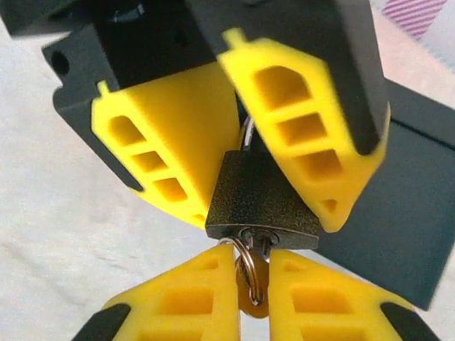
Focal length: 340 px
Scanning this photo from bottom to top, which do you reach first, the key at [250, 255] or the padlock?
The key
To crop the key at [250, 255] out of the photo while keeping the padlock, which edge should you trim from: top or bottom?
Bottom
